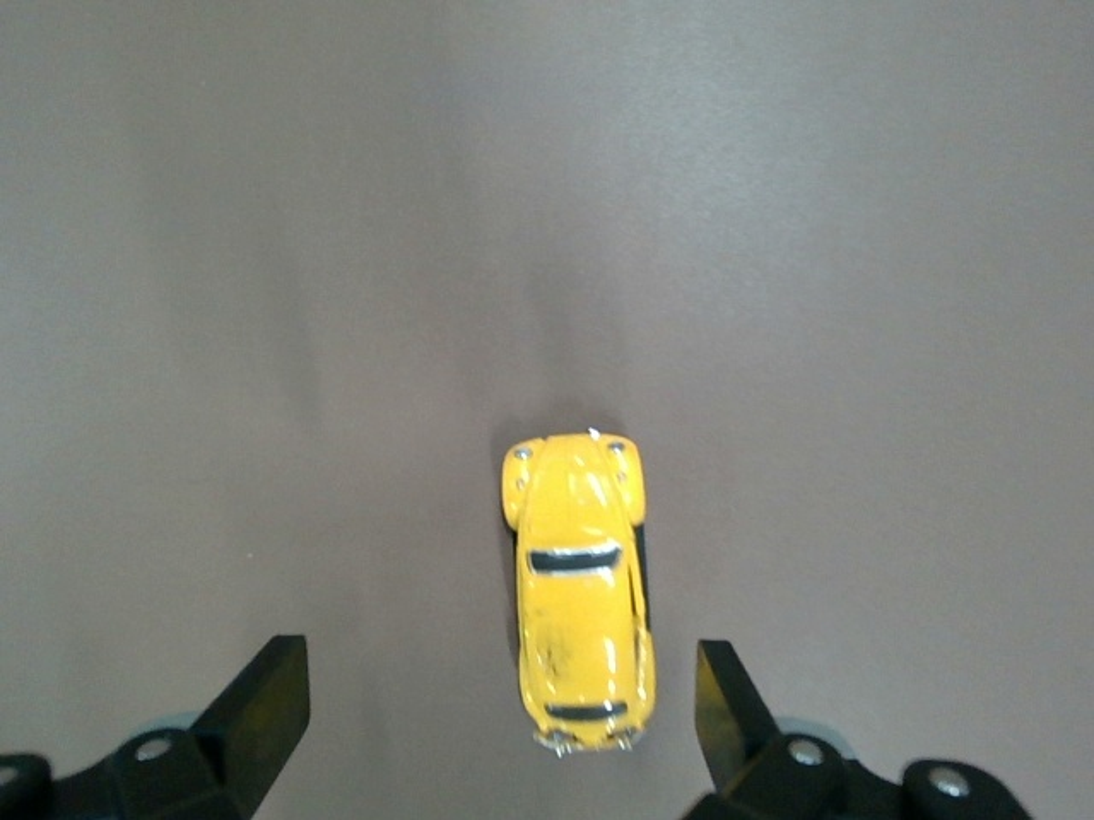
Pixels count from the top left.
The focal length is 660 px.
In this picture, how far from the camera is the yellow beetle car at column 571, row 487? The picture puts the yellow beetle car at column 571, row 487 at a depth of 20.2 centimeters.
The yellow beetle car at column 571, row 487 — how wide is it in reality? Measured across, the yellow beetle car at column 571, row 487 comes to 4.0 centimeters.
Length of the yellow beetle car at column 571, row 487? In the real world, the longest dimension of the yellow beetle car at column 571, row 487 is about 9.8 centimeters.
